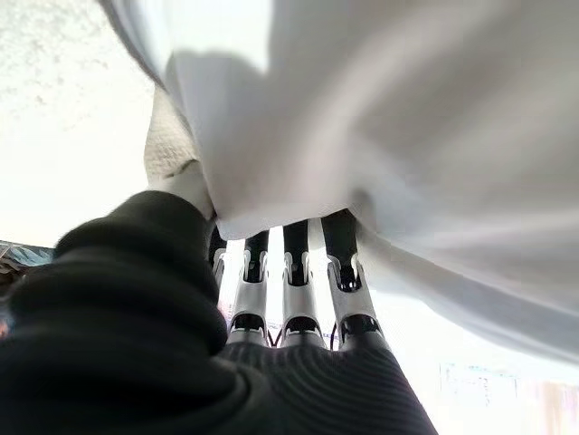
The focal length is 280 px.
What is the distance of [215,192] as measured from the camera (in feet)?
0.302

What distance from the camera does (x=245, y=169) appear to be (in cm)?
9.3

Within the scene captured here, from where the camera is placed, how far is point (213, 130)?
91 mm

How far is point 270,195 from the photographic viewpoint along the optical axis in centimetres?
9.6

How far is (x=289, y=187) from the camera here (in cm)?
9.7

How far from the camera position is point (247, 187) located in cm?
9.4

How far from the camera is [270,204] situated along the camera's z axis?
97mm

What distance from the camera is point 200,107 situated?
0.295 feet

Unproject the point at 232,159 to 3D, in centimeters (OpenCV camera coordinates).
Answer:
(-1.2, -1.4, 9.2)

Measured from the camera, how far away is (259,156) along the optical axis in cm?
9.3
